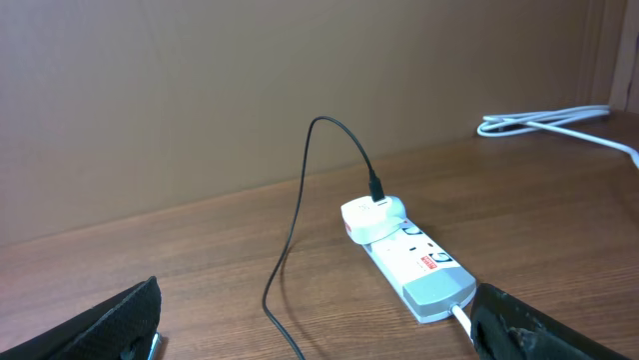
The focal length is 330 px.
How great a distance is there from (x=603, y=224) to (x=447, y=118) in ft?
1.04

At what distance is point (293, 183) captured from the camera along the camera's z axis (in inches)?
24.43

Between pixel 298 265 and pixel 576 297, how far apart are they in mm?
277

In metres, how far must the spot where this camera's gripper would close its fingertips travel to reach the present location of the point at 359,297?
0.26

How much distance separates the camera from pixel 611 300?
0.872 ft

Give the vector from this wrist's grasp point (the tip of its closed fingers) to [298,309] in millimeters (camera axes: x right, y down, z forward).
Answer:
(-19, 102, 244)

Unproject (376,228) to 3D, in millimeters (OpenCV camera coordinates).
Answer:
(67, 54, 358)

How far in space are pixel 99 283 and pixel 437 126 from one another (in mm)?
621

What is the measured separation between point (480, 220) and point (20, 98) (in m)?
0.76

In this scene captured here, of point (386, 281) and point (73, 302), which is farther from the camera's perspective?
point (73, 302)

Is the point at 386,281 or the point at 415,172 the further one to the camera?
the point at 415,172

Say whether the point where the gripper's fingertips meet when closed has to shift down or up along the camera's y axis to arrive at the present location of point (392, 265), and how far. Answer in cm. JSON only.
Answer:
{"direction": "down", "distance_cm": 5.2}

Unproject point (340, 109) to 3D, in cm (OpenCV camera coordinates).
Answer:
(4.5, -12.7, 59.1)

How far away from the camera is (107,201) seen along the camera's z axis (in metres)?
0.65

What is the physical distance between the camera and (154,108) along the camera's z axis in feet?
1.88

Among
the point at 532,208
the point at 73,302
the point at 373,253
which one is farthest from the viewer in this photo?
the point at 73,302

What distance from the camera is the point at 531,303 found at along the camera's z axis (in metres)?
0.28

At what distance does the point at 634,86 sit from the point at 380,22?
1.493 ft

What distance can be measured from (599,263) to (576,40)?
1.472 feet

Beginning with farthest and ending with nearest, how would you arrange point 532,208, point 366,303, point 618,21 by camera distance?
point 618,21
point 532,208
point 366,303

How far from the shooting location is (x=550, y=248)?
329mm

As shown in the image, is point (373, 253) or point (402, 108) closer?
point (373, 253)

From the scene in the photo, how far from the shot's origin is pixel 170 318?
0.37m

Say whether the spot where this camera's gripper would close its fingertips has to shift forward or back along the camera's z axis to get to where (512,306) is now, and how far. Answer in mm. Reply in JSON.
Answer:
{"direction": "back", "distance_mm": 18}

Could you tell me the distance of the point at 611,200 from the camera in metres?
0.37

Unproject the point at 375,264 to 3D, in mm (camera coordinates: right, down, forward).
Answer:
(68, 98, 371)

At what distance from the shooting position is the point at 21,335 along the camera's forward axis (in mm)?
408
